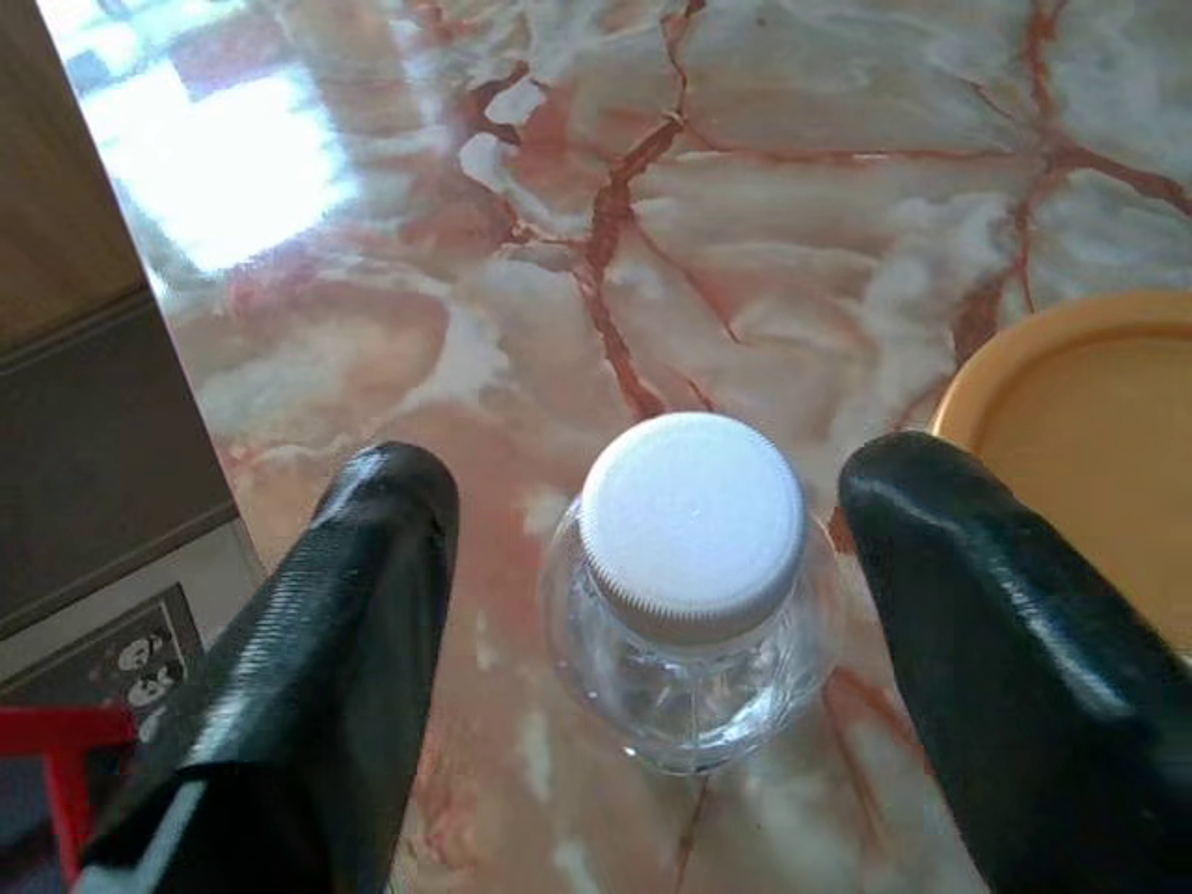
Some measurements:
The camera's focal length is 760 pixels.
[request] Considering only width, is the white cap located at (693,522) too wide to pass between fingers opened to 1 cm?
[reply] yes
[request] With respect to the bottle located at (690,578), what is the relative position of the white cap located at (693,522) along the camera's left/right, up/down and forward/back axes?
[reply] right: 0.1 cm, then up: 0.6 cm, then forward: 0.3 cm
